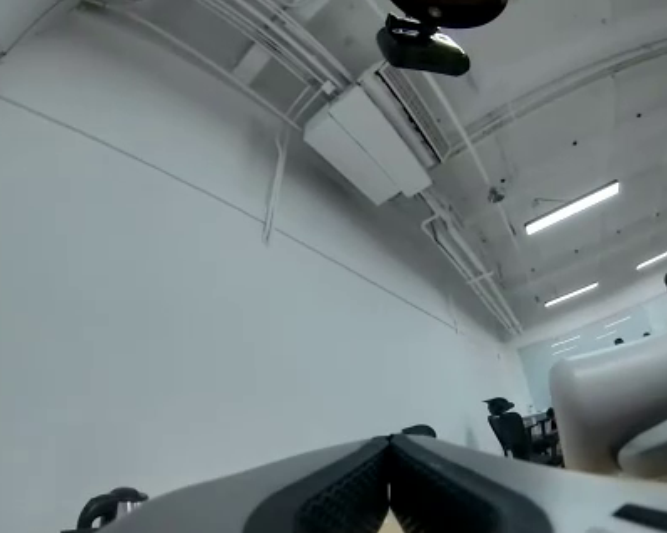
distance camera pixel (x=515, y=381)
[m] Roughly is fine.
3.8 metres.
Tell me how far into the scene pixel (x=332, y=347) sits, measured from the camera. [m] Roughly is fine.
1.3 metres.
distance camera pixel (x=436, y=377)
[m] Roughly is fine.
1.9 metres.
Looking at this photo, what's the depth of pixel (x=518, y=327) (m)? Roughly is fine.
4.5 metres.
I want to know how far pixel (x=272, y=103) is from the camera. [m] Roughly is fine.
1.9 metres.
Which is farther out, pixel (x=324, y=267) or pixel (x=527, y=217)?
Pixel (x=527, y=217).
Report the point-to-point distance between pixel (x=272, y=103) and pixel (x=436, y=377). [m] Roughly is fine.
2.6 metres.
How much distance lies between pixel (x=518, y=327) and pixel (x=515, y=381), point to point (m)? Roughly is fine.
1.3 metres.
